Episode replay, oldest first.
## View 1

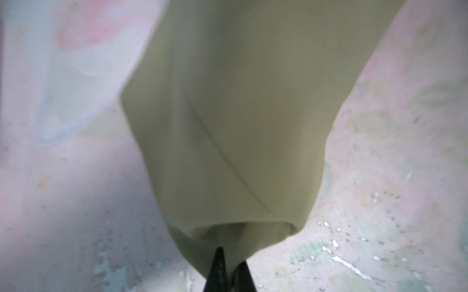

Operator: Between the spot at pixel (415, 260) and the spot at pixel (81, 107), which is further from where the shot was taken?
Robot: I'd go with the spot at pixel (81, 107).
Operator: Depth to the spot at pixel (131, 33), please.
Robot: Estimated at 18.3 centimeters.
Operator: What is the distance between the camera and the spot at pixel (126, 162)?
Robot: Around 17.4 centimeters.
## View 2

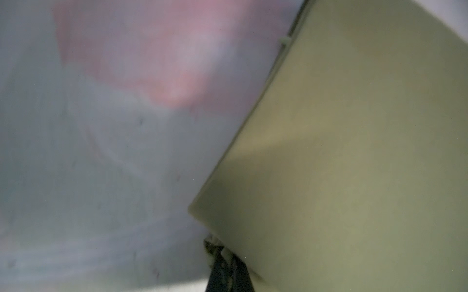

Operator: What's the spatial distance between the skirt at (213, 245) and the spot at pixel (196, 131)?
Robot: approx 6.5 centimeters
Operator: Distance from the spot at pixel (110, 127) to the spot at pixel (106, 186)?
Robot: Close to 3.1 centimeters.
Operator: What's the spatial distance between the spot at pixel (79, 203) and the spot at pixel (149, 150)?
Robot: My estimate is 4.7 centimeters.
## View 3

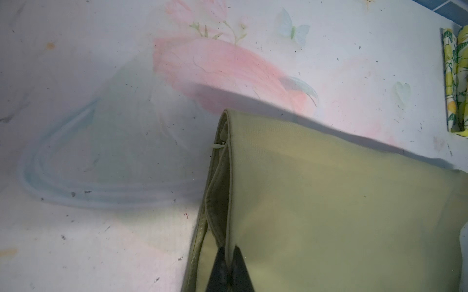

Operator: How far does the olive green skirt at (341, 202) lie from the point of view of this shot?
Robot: The depth is 18.9 centimeters.
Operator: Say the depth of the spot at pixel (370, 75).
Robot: It's 23.1 centimeters away.
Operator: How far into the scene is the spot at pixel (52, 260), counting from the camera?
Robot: Depth: 11.8 centimeters.
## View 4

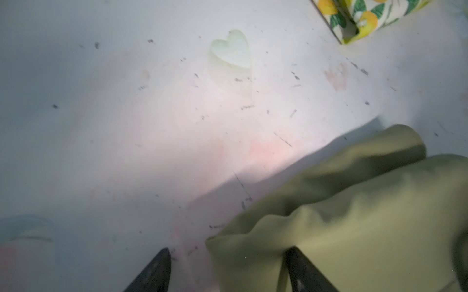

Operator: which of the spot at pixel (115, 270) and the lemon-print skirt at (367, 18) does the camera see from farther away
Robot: My answer is the lemon-print skirt at (367, 18).
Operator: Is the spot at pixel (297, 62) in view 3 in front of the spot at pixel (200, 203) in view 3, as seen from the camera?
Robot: No
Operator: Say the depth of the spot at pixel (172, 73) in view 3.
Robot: I'd estimate 15.0 centimeters.
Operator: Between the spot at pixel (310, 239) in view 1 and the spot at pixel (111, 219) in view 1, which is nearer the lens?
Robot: The spot at pixel (310, 239) in view 1 is nearer.
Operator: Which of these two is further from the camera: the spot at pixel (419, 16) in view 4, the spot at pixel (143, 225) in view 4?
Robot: My answer is the spot at pixel (419, 16) in view 4.
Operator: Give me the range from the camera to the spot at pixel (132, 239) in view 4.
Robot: Roughly 9.6 centimeters from the viewpoint.
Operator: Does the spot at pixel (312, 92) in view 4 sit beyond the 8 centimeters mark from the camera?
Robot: Yes
